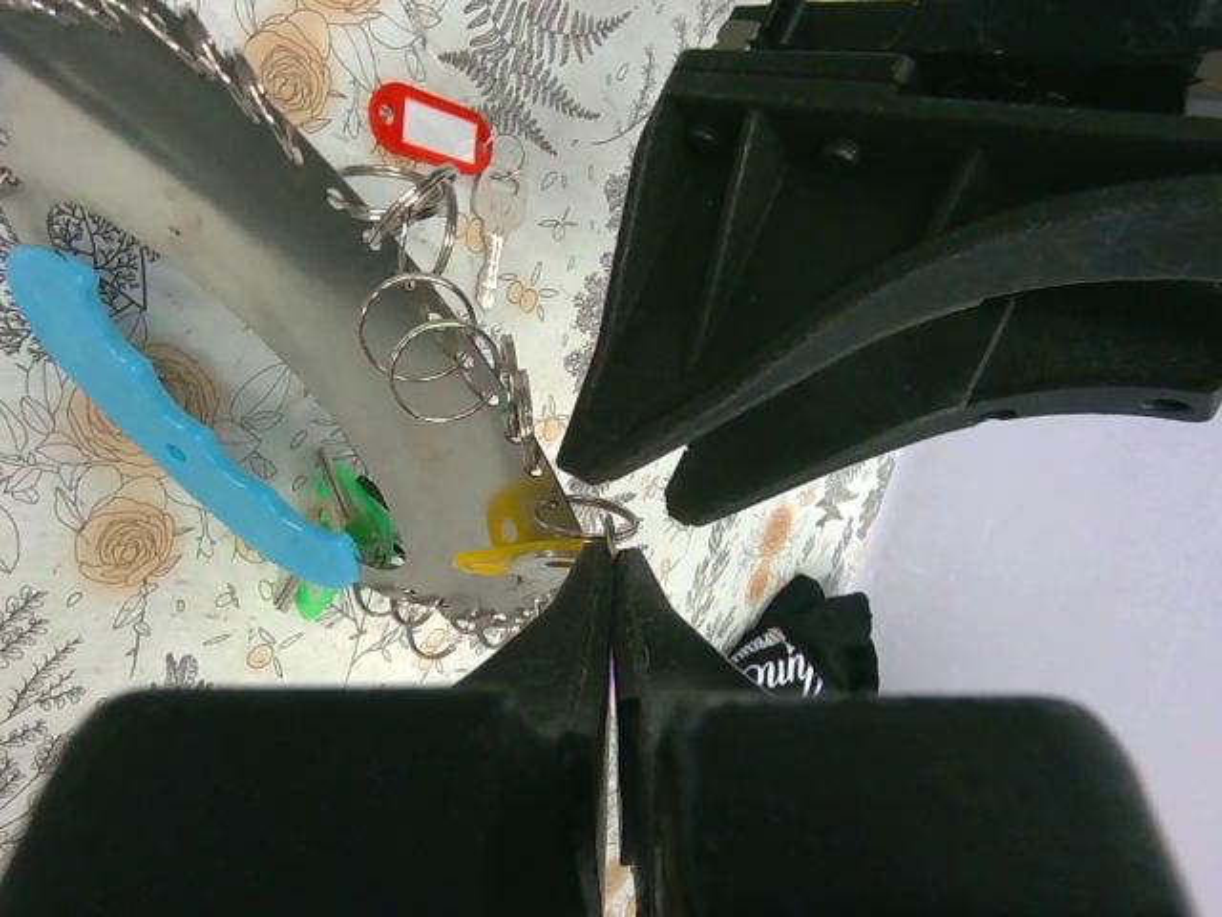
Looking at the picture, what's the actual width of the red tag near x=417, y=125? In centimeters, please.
2.2 centimeters.

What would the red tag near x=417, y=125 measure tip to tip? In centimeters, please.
4.5 centimeters.

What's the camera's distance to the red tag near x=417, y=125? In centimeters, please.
24.7 centimeters.

